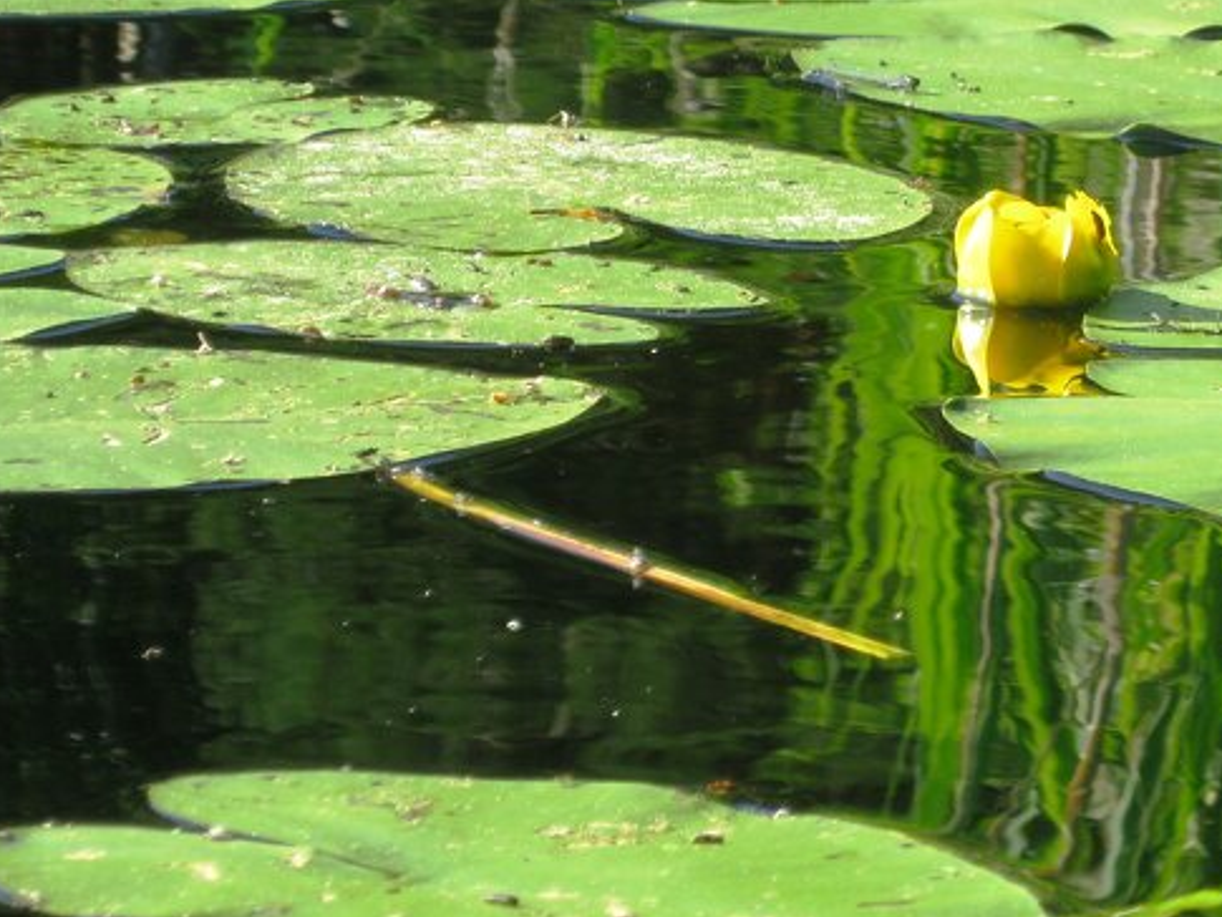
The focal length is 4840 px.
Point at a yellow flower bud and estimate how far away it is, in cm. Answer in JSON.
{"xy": [1034, 250], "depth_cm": 132.7}
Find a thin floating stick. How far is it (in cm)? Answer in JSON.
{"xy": [633, 563], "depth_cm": 113.1}
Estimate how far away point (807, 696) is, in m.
1.063
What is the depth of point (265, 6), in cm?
167.7
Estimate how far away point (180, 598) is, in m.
1.100
